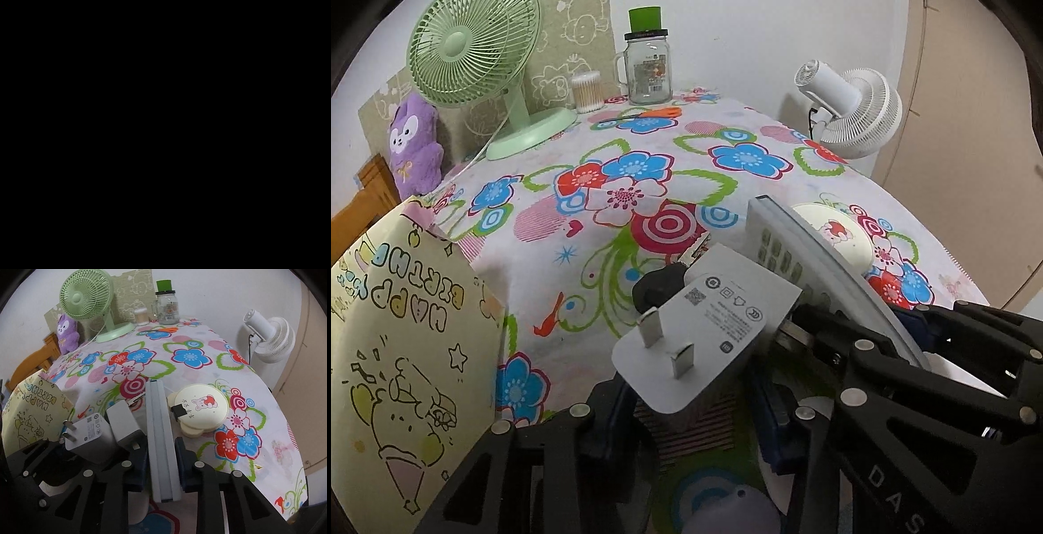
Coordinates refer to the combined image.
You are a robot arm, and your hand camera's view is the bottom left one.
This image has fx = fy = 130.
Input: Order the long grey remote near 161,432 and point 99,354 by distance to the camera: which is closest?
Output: the long grey remote near 161,432
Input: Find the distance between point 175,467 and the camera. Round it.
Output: 3in
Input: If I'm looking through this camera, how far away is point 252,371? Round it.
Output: 8in
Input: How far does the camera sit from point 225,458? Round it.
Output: 5in
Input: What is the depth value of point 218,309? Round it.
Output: 17in
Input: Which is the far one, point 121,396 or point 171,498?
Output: point 121,396
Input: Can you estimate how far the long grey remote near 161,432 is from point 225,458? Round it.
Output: 3in
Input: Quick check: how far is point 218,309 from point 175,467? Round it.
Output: 28in
